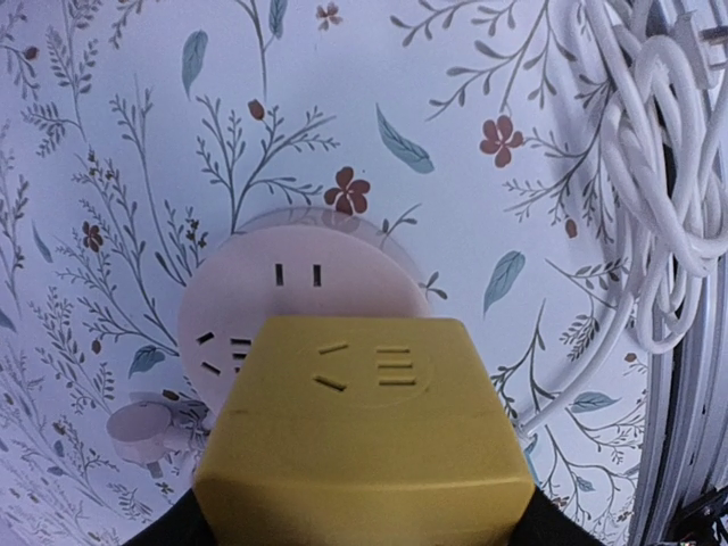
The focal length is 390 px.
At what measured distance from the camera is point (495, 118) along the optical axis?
13.5 centimetres

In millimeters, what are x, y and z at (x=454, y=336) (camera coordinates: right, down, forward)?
(24, 18, 97)

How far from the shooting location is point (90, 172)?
14.3cm

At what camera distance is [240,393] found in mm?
72

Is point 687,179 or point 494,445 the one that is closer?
point 494,445

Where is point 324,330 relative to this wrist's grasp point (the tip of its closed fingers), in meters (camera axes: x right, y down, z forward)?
(-0.010, -0.036, 0.007)

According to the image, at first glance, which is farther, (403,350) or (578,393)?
(578,393)

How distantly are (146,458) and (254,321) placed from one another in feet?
0.336

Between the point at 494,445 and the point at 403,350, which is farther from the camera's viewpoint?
the point at 403,350

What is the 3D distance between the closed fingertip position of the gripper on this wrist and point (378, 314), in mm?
52

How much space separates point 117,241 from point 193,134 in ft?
0.205

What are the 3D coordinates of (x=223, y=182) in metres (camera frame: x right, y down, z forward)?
(-0.055, -0.033, 0.145)

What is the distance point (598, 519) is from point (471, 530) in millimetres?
281

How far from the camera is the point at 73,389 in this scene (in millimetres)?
185

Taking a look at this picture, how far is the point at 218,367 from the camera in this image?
140 millimetres

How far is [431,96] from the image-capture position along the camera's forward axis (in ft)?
0.438

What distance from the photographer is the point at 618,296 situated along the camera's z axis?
0.159m

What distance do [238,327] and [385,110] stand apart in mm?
95

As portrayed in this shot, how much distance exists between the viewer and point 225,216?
150 mm

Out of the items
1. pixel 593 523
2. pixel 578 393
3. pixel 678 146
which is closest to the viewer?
pixel 678 146

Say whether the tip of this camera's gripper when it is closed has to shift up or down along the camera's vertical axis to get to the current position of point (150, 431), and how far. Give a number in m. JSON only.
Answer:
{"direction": "down", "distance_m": 0.029}

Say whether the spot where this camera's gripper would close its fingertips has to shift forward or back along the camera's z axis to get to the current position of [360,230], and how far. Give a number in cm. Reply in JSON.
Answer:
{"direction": "forward", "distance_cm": 4.4}

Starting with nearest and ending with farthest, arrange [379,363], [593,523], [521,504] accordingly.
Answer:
[521,504], [379,363], [593,523]

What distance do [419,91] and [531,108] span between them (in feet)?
0.149

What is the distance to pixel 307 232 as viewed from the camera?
0.403 feet

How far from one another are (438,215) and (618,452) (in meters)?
0.201

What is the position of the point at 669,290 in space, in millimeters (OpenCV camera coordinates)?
(156, 12, 154)
